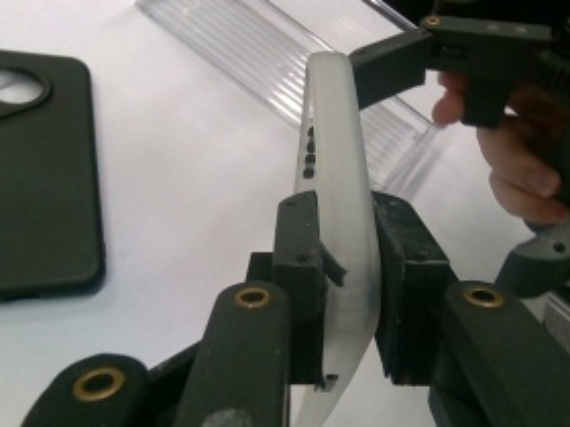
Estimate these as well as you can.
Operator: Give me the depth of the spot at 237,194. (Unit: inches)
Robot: About 11.5 in from the camera.
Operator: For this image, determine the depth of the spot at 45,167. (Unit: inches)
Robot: Its depth is about 9.7 in.
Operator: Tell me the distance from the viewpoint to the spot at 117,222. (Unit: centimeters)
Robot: 25.3 cm or so.
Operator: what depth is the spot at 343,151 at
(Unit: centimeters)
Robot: About 10.9 cm from the camera.
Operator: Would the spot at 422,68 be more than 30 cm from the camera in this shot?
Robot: no
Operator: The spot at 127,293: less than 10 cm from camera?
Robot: no
